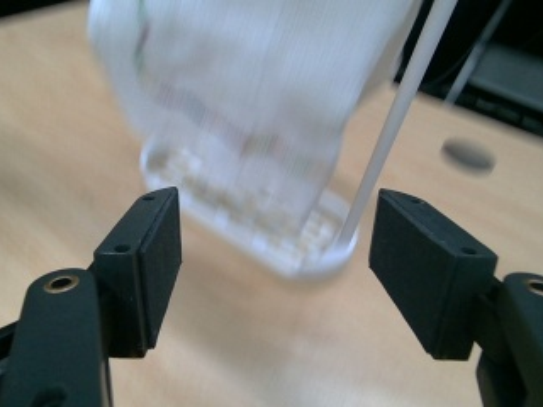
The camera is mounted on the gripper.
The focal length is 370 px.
Where in the image can you see a slanted rod?
(397, 109)
